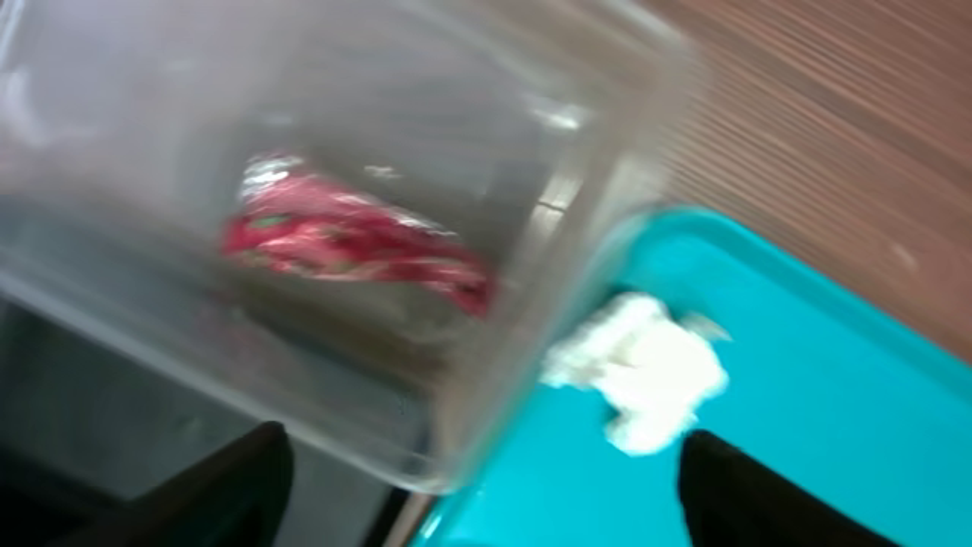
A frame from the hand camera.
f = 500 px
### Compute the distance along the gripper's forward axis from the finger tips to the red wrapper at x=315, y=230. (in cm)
About 17.3 cm.

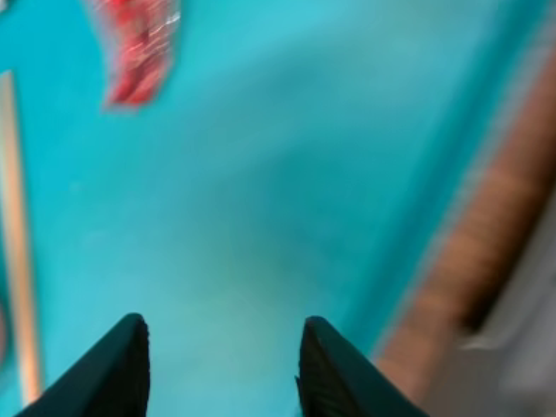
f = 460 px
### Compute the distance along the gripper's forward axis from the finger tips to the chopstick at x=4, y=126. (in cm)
About 16.0 cm.

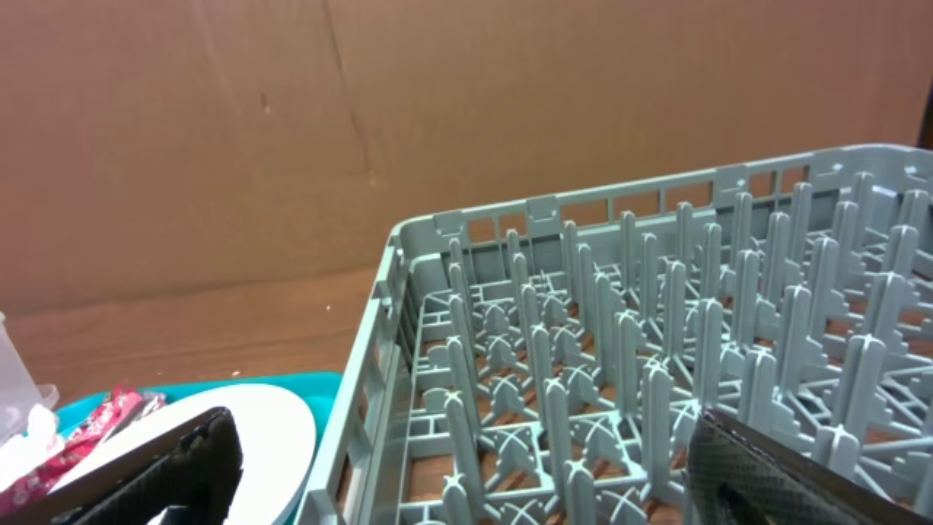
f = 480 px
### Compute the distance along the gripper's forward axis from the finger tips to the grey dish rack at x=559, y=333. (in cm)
About 25.1 cm.

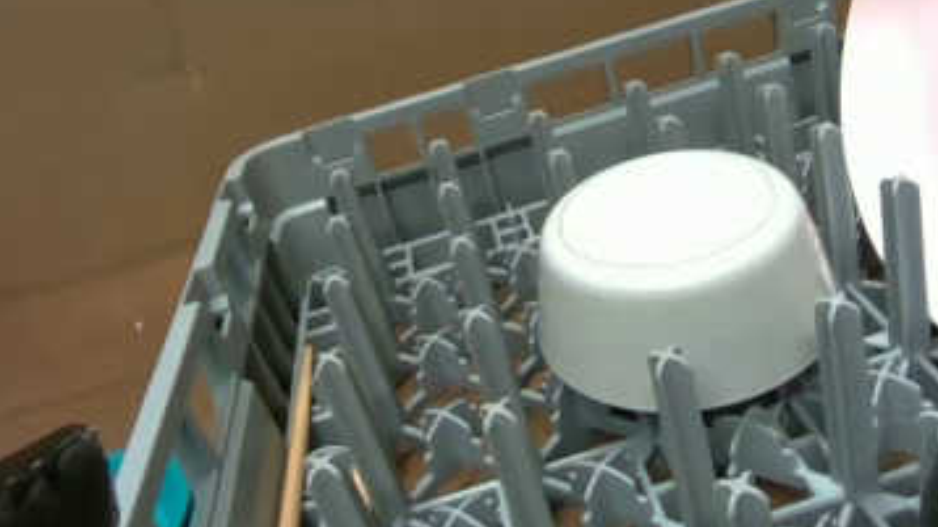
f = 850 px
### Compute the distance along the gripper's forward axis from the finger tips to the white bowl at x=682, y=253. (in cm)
About 17.5 cm.

